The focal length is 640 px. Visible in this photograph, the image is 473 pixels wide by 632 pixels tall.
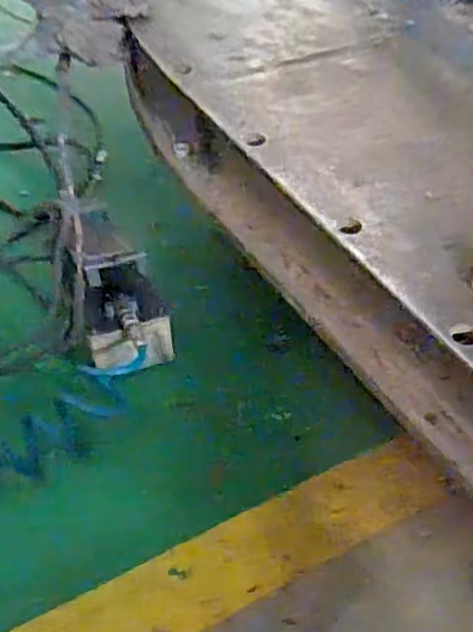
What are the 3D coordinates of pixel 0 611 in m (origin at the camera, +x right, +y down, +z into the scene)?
(-0.372, 0.462, 0.968)

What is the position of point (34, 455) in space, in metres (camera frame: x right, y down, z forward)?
(-0.320, 0.229, 1.044)

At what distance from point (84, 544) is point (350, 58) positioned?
2.625ft

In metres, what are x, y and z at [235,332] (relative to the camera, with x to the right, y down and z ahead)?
(0.003, 0.038, 1.147)

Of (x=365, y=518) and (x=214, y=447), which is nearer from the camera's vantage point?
(x=365, y=518)

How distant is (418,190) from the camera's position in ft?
2.124

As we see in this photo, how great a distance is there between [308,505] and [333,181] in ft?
1.689

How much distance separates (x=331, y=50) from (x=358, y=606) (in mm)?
710

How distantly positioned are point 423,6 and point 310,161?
39.5 cm

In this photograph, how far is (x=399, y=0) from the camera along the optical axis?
94.7cm

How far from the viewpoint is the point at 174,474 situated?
3.678 feet

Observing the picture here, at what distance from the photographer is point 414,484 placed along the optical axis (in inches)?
37.76

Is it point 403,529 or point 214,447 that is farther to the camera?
point 214,447

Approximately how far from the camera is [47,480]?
104.4 centimetres

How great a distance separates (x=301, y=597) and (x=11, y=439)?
1.691 ft

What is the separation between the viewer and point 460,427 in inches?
21.54

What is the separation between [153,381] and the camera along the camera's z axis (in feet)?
3.719

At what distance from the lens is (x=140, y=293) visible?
1.110 meters

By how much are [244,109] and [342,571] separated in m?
0.609

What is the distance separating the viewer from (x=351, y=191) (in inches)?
25.26
